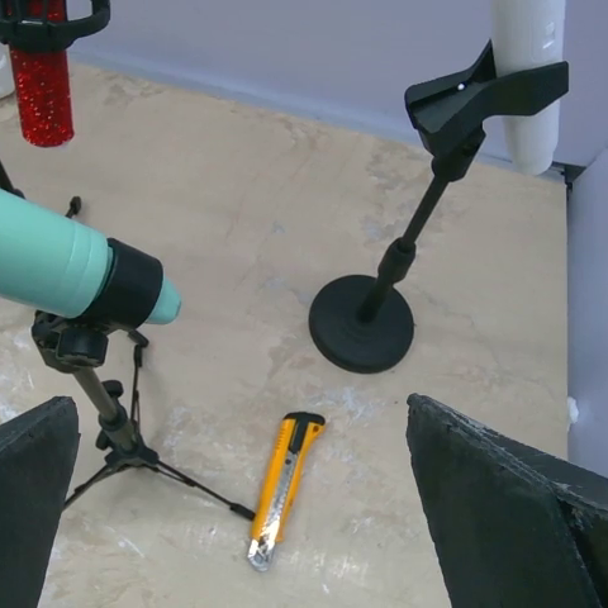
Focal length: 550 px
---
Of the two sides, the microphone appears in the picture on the right.
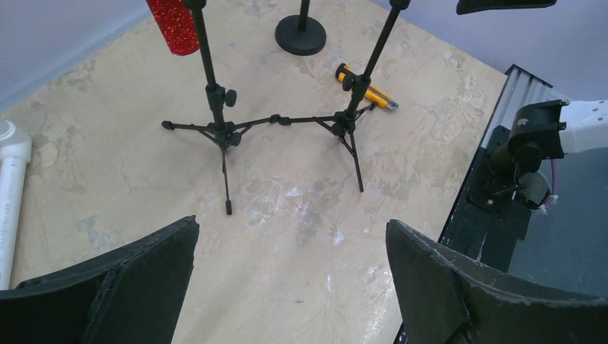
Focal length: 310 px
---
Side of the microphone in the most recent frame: left.
